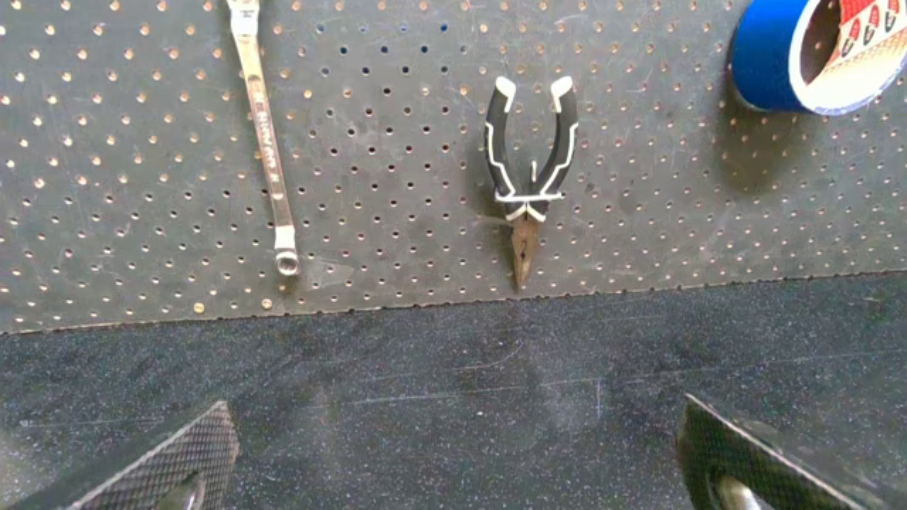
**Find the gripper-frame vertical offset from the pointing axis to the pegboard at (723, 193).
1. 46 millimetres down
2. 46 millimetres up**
1

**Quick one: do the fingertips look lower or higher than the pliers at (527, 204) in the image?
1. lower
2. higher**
1

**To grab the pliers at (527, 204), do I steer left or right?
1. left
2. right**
2

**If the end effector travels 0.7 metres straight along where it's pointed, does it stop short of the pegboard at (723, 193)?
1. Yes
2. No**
2

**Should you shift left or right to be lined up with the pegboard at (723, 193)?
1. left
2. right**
2

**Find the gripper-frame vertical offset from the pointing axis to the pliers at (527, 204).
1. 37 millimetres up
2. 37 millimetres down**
2

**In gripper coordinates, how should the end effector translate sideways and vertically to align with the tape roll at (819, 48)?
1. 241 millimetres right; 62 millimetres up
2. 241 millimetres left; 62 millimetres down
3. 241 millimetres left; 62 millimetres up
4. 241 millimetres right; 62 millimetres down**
1

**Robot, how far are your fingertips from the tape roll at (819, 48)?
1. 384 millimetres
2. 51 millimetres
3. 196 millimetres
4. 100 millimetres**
1

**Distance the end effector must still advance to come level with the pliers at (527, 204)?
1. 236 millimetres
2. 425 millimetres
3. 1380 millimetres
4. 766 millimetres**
1

